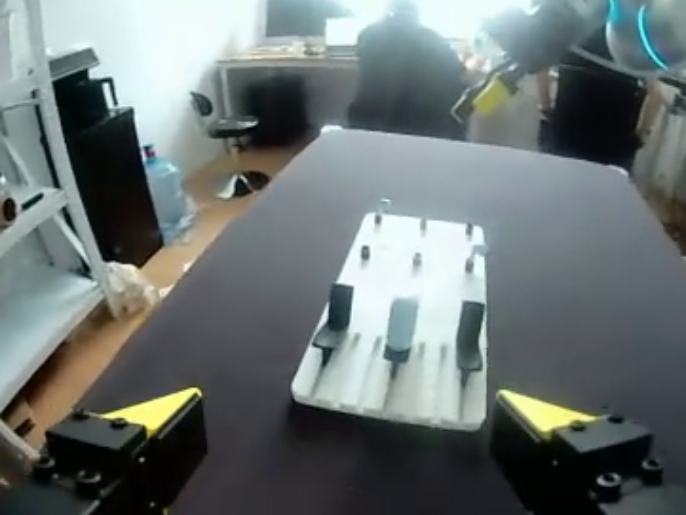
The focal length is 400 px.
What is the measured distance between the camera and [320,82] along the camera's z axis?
2.564 metres

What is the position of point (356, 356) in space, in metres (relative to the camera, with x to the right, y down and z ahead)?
(0.011, 0.085, 0.338)

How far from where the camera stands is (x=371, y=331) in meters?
0.361

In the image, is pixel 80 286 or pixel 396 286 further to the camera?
pixel 80 286

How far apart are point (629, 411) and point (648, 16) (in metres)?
0.455

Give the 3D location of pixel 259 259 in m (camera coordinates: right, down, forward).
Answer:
(-0.099, 0.002, 0.469)

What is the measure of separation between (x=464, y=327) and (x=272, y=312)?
0.186 m

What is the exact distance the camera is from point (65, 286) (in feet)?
4.398

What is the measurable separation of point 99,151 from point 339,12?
173.4 centimetres

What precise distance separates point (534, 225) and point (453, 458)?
376 millimetres

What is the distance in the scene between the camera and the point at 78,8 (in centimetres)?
127.3

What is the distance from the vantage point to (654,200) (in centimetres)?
189.4

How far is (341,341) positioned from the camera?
0.352 m

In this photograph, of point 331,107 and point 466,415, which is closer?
point 466,415

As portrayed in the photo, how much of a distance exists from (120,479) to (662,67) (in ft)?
1.912

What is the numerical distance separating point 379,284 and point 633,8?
48.9 cm

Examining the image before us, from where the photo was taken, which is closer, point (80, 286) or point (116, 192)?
point (80, 286)

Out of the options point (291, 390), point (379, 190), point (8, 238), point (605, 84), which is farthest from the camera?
point (605, 84)

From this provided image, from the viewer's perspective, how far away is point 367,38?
149.7 centimetres

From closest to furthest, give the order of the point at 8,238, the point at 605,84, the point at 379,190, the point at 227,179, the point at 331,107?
1. the point at 379,190
2. the point at 8,238
3. the point at 605,84
4. the point at 227,179
5. the point at 331,107

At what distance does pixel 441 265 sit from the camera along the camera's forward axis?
444 millimetres

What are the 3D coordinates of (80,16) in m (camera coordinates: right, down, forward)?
(-1.218, -1.107, 1.299)

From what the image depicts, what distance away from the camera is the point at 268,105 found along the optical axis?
8.939 feet
